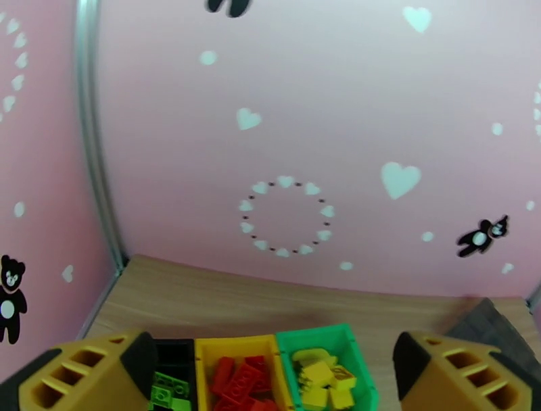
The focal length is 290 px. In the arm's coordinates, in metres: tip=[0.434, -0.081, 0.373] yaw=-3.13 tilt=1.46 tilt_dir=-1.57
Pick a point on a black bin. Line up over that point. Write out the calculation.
Black bin: pixel (177, 351)
Where the gripper would land: below the picture
Gap right in the picture ≈ -0.114 m
Gap up in the picture ≈ 0.143 m
Picture right, in the arm's axes = (cos(yaw), sin(yaw)) = (cos(-3.13), sin(-3.13)) = (-1.000, -0.012)
Picture up, in the arm's axes = (-sin(yaw), cos(yaw)) = (0.012, -1.000)
Move = gap right · picture right + gap up · picture up = -0.114 · (-1.000, -0.012) + 0.143 · (0.012, -1.000) = (0.116, -0.142) m
Goal = tip + move = (0.434, -0.081) + (0.116, -0.142) = (0.550, -0.223) m
Distance to move = √(0.116² + (-0.142)²) = 0.183 m
Lined up before moving (within 0.02 m)? 0.183 ≥ 0.02, so no
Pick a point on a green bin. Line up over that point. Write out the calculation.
Green bin: pixel (341, 335)
Where the gripper would land: below the picture
Gap right in the picture ≈ 0.140 m
Gap up in the picture ≈ 0.184 m
Picture right, in the arm's axes = (cos(yaw), sin(yaw)) = (cos(-3.13), sin(-3.13)) = (-1.000, -0.012)
Picture up, in the arm's axes = (-sin(yaw), cos(yaw)) = (0.012, -1.000)
Move = gap right · picture right + gap up · picture up = 0.140 · (-1.000, -0.012) + 0.184 · (0.012, -1.000) = (-0.138, -0.186) m
Goal = tip + move = (0.434, -0.081) + (-0.138, -0.186) = (0.296, -0.267) m
Distance to move = √((-0.138)² + (-0.186)²) = 0.232 m
Lined up before moving (within 0.02 m)? 0.232 ≥ 0.02, so no
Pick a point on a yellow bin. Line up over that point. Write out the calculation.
Yellow bin: pixel (236, 343)
Where the gripper would land: below the picture
Gap right in the picture ≈ -0.025 m
Gap up in the picture ≈ 0.160 m
Picture right, in the arm's axes = (cos(yaw), sin(yaw)) = (cos(-3.13), sin(-3.13)) = (-1.000, -0.012)
Picture up, in the arm's axes = (-sin(yaw), cos(yaw)) = (0.012, -1.000)
Move = gap right · picture right + gap up · picture up = -0.025 · (-1.000, -0.012) + 0.160 · (0.012, -1.000) = (0.027, -0.160) m
Goal = tip + move = (0.434, -0.081) + (0.027, -0.160) = (0.461, -0.241) m
Distance to move = √(0.027² + (-0.160)²) = 0.162 m
Lined up before moving (within 0.02 m)? 0.162 ≥ 0.02, so no
